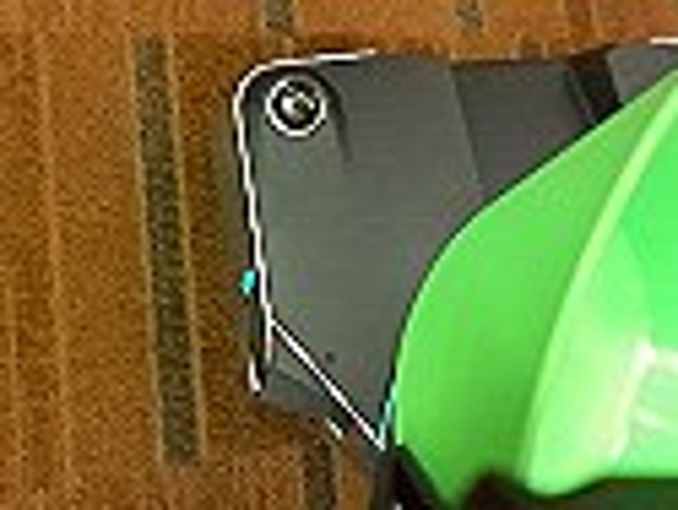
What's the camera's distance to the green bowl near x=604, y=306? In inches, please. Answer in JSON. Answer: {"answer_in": 6.7}
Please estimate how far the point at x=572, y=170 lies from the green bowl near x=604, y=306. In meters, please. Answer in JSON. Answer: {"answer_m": 0.079}
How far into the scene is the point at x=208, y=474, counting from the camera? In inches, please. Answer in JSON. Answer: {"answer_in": 26.9}
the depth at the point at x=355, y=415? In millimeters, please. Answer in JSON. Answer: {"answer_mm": 421}
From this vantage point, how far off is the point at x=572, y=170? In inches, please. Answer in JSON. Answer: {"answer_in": 4.4}
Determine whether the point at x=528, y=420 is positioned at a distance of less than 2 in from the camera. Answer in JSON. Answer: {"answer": false}
